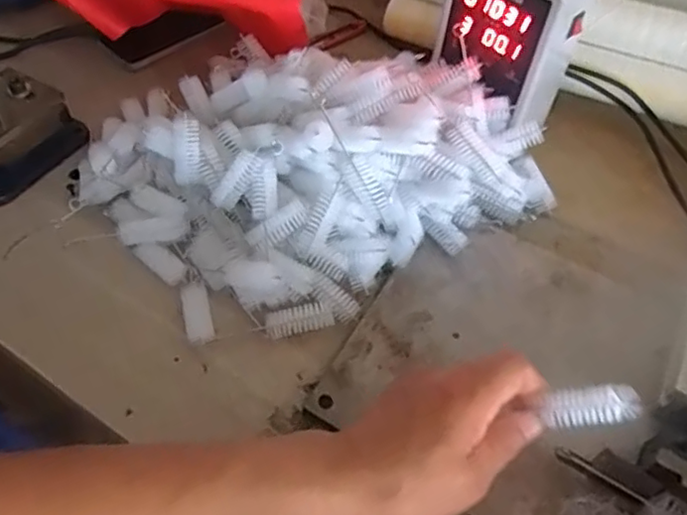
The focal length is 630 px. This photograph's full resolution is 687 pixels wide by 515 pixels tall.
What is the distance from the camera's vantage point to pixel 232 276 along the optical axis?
1.522 feet

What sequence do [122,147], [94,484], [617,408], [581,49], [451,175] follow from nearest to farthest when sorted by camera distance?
[94,484]
[617,408]
[451,175]
[122,147]
[581,49]

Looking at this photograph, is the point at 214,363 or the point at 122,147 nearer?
the point at 214,363

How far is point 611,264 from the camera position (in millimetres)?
564

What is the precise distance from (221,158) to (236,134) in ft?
0.082

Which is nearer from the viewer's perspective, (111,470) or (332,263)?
(111,470)

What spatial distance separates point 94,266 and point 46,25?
0.377 m

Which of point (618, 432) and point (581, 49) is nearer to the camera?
point (618, 432)

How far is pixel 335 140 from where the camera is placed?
468 mm

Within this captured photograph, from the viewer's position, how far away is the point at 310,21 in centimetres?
71.9

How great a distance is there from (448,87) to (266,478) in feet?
1.141

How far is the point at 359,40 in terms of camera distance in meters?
0.739

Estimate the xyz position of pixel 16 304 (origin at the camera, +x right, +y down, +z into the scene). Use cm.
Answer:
(-25.8, 3.5, 48.0)

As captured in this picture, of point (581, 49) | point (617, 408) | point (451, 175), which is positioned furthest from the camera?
point (581, 49)

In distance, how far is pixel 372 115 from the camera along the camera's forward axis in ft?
1.653

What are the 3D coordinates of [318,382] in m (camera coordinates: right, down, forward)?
(-0.020, 0.087, 0.460)

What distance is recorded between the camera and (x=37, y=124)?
557mm

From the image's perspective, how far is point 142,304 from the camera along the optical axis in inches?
19.11

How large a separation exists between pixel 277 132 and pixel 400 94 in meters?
0.108

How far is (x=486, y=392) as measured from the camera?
370 millimetres

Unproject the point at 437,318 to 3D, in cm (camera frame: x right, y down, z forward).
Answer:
(7.0, 4.4, 49.5)

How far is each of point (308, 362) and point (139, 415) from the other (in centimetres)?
12.5

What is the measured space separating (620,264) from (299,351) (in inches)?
11.54
